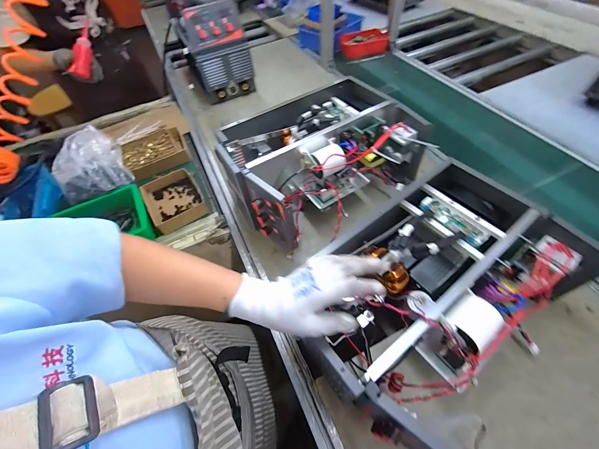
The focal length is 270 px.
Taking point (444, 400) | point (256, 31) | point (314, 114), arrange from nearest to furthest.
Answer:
1. point (444, 400)
2. point (314, 114)
3. point (256, 31)

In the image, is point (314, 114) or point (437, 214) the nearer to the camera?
point (437, 214)

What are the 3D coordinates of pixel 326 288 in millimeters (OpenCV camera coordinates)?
(32, 75, 313)

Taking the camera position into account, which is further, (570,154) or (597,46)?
(570,154)

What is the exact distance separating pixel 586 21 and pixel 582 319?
1.775 ft

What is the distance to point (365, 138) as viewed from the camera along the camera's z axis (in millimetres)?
662

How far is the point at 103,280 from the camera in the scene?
9.94 inches

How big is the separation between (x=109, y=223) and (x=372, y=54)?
1.36m

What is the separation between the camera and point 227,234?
28.98 inches

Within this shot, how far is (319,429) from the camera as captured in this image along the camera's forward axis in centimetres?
46.3

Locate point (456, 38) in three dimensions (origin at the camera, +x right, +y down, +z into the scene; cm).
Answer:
(82.8, -98.6, 141.3)

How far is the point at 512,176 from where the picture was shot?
780 mm

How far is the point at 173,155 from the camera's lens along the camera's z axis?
849mm

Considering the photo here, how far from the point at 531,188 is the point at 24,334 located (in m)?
1.02

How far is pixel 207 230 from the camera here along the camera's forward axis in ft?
2.32

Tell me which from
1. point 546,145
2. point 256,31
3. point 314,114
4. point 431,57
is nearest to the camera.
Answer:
point 314,114

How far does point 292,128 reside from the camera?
0.70 m

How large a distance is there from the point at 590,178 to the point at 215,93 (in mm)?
1259

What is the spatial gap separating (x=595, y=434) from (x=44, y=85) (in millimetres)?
2167

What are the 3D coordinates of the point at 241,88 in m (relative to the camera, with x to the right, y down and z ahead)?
(-0.238, -0.562, 1.106)

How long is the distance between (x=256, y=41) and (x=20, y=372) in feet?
5.81

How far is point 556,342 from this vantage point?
0.51 meters

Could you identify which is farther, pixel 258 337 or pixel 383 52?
pixel 383 52
